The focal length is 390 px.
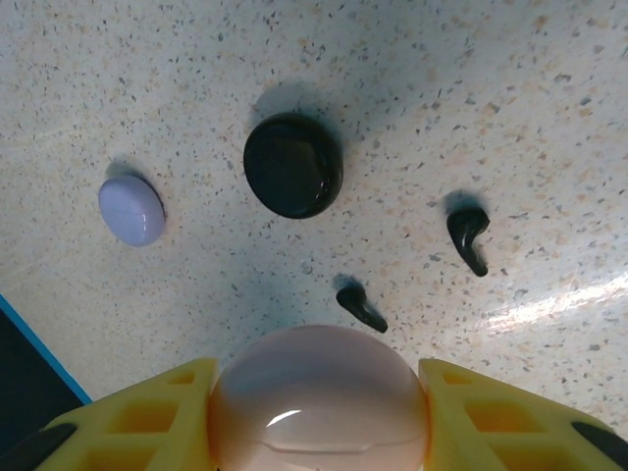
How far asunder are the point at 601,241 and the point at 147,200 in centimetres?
23.6

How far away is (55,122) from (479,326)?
305mm

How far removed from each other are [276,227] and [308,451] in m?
0.154

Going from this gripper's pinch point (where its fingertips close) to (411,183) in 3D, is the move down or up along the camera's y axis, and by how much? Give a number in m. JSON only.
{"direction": "up", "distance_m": 0.059}

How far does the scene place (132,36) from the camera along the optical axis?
0.204 meters

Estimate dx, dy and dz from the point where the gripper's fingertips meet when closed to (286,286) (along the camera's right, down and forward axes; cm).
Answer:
(-1.9, -0.7, 13.9)

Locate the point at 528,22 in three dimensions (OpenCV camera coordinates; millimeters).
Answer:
(69, -71, 124)

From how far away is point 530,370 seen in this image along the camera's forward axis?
0.585ft

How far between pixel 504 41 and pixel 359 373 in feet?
0.401

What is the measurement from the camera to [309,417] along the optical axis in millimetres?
68

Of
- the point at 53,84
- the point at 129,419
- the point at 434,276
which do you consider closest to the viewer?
the point at 129,419

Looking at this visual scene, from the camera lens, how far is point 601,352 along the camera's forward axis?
0.159 meters

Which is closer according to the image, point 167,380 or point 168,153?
point 167,380

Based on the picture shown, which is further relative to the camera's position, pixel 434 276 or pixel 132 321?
pixel 132 321

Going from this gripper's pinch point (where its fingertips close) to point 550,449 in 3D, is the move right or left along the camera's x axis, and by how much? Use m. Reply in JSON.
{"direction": "right", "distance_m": 0.033}

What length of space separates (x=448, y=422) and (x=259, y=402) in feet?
0.110

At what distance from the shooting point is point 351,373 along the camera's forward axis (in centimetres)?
7.0

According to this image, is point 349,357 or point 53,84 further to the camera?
point 53,84

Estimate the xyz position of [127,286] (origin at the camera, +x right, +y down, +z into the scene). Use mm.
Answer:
(-160, 40, 325)

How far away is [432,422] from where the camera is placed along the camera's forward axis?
71mm

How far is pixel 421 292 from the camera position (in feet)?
0.618

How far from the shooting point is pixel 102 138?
0.254 metres

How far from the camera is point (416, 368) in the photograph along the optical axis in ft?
0.690

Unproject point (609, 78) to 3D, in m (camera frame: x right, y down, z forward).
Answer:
(0.093, -0.051, 0.120)

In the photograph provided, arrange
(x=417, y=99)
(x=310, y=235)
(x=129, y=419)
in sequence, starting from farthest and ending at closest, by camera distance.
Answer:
(x=310, y=235)
(x=417, y=99)
(x=129, y=419)

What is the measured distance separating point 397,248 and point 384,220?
0.016 metres

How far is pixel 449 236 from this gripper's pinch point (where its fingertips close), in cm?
10.2
